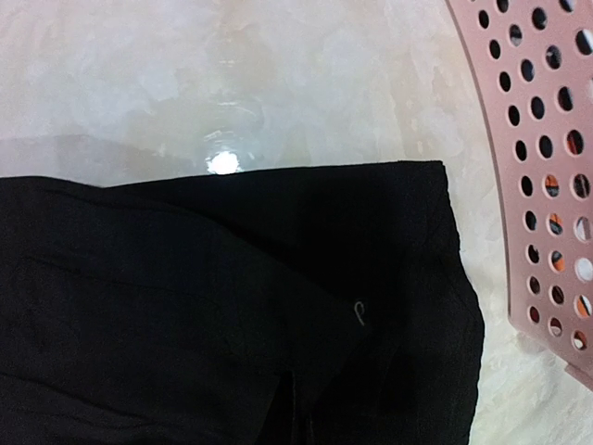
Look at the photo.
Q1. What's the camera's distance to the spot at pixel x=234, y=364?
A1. About 0.127 m

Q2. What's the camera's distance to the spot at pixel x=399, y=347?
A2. About 0.129 m

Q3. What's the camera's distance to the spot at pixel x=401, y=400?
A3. About 0.130 m

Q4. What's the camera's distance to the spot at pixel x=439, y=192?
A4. About 0.126 m

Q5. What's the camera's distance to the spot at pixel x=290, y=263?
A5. About 0.125 m

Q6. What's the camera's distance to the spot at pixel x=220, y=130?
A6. About 0.123 m

